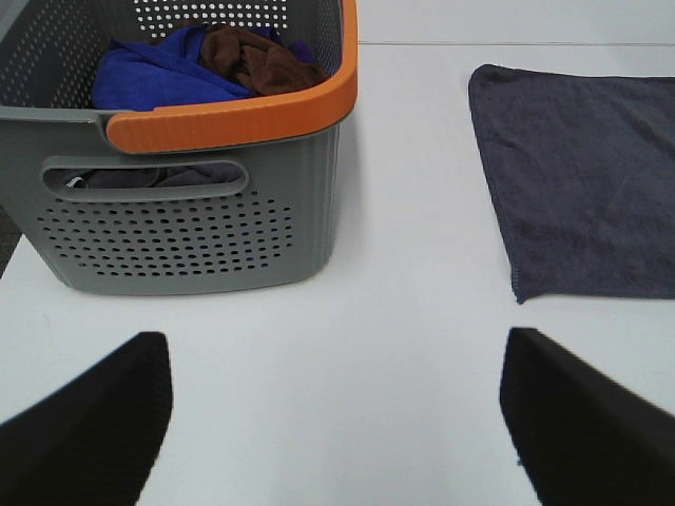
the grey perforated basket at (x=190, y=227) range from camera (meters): 0.357
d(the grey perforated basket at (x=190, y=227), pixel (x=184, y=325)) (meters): 0.098
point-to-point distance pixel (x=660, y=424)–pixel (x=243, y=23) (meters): 0.621
